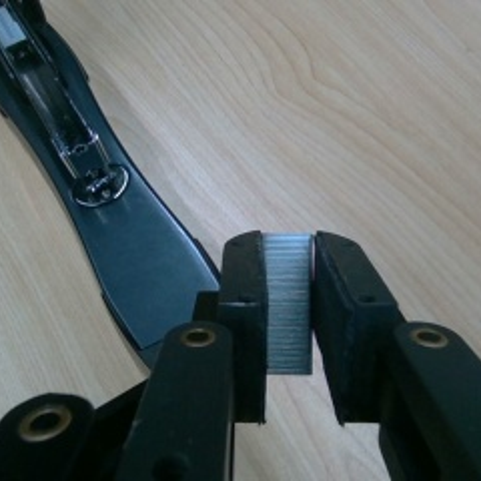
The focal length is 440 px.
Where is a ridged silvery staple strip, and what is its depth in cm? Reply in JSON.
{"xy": [285, 245], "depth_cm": 10.9}
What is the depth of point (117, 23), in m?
0.28
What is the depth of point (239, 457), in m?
0.18
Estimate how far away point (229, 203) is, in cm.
23.0
